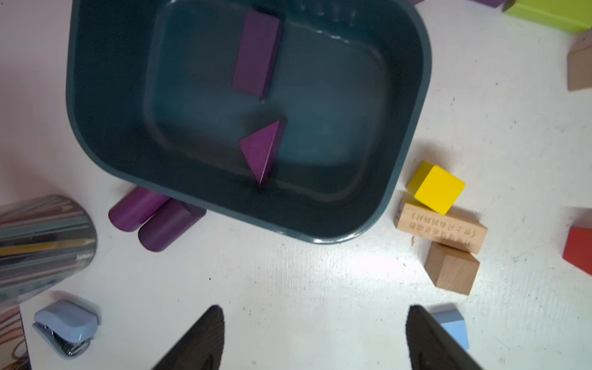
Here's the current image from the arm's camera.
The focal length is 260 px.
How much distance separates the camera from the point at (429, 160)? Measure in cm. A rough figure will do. 22 cm, roughly.
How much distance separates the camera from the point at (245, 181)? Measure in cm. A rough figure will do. 24 cm, roughly.
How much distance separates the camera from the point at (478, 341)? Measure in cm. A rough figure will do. 24 cm, roughly.
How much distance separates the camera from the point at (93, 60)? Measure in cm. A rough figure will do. 20 cm, roughly.
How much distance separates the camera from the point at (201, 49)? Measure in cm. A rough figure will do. 23 cm, roughly.
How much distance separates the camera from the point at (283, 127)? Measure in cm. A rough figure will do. 22 cm, roughly.
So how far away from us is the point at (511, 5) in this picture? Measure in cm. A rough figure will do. It's about 18 cm away.
